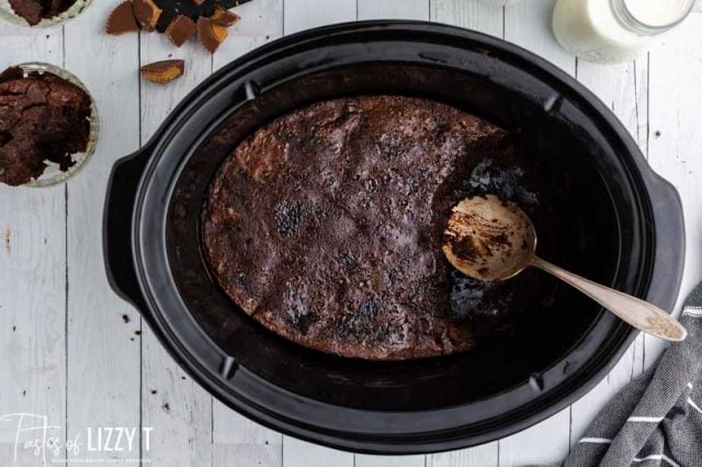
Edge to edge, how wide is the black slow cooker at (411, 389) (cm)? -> 40 centimeters
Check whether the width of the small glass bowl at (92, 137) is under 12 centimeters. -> yes
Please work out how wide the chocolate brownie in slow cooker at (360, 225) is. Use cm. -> 25 centimeters
